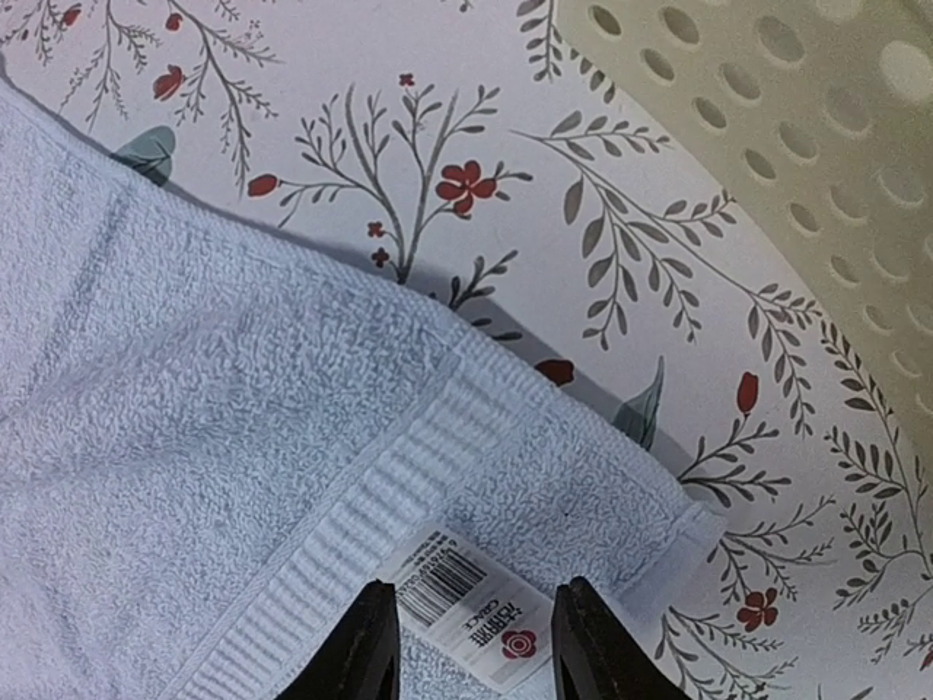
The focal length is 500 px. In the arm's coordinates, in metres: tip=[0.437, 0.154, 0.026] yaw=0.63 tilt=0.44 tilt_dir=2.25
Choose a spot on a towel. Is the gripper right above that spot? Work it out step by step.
Towel: at (238, 414)
Spot straight below the gripper: (476, 570)
Gap right in the image ≈ -0.058 m
Gap up in the image ≈ 0.037 m
Image right, in the arm's axes = (cos(yaw), sin(yaw)) = (cos(0.63), sin(0.63)) = (0.808, 0.589)
Image up, in the arm's axes = (-sin(yaw), cos(yaw)) = (-0.589, 0.808)
Move = gap right × image right + gap up × image up = -0.058 × (0.808, 0.589) + 0.037 × (-0.589, 0.808) = (-0.069, -0.004) m
New position = tip + move = (0.437, 0.154) + (-0.069, -0.004) = (0.368, 0.150) m
Distance to move = √((-0.069)² + (-0.004)²) = 0.069 m
Lined up (within 0.02 m)? 0.069 ≥ 0.02, so no
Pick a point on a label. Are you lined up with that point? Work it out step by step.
Label: at (461, 601)
Spot straight below the gripper: (476, 570)
Gap right in the image ≈ -0.004 m
Gap up in the image ≈ -0.008 m
Image right, in the arm's axes = (cos(yaw), sin(yaw)) = (cos(0.63), sin(0.63)) = (0.808, 0.589)
Image up, in the arm's axes = (-sin(yaw), cos(yaw)) = (-0.589, 0.808)
Move = gap right × image right + gap up × image up = -0.004 × (0.808, 0.589) + (-0.008) × (-0.589, 0.808) = (0.001, -0.009) m
New position = tip + move = (0.437, 0.154) + (0.001, -0.009) = (0.438, 0.145) m
Distance to move = √(0.001² + (-0.009)²) = 0.009 m
Lined up (within 0.02 m)? 0.009 < 0.02, so yes
